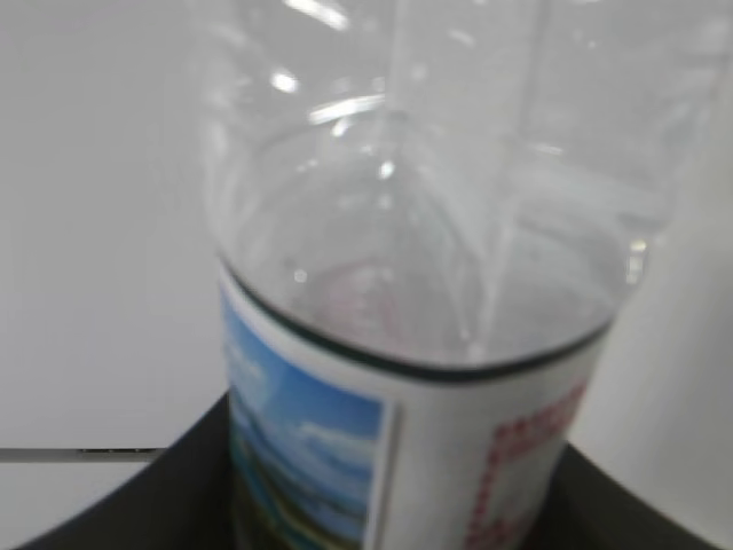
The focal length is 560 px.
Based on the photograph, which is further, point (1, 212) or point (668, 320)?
point (1, 212)

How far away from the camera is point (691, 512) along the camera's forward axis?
0.653 feet

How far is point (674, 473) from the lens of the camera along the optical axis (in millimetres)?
209

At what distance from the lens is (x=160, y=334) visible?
33.1 centimetres

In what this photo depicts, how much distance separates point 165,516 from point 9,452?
0.31m

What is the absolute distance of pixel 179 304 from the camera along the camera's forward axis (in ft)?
1.09

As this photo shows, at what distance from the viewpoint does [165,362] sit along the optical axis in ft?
1.08

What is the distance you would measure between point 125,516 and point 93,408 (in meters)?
0.29

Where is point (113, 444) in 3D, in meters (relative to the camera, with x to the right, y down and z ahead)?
(-0.144, 0.107, 0.323)

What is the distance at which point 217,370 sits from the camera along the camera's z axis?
0.33m

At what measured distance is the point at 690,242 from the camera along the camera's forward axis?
0.673 feet

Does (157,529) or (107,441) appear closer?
(157,529)

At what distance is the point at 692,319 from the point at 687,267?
0.02 m

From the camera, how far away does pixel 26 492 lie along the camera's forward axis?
0.32 m

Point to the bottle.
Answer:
(424, 288)

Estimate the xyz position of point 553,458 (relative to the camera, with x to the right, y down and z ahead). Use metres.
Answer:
(0.029, 0.031, 0.087)

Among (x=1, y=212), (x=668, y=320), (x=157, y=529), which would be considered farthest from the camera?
(x=1, y=212)
